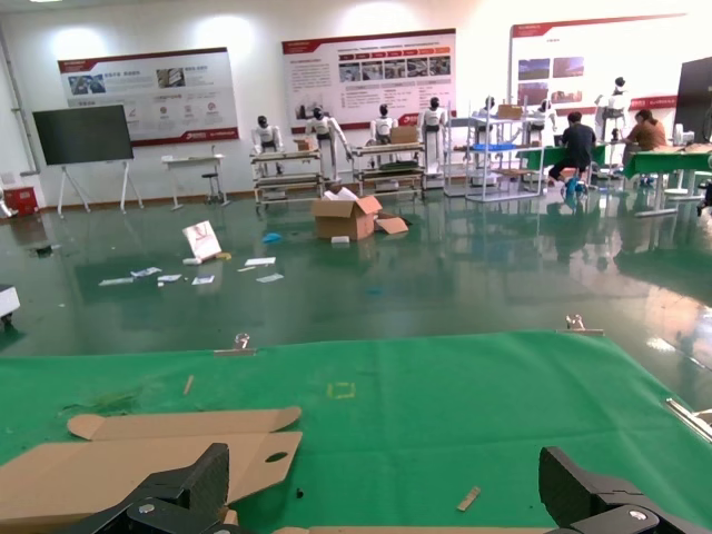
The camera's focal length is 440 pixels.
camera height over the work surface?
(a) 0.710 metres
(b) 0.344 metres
b
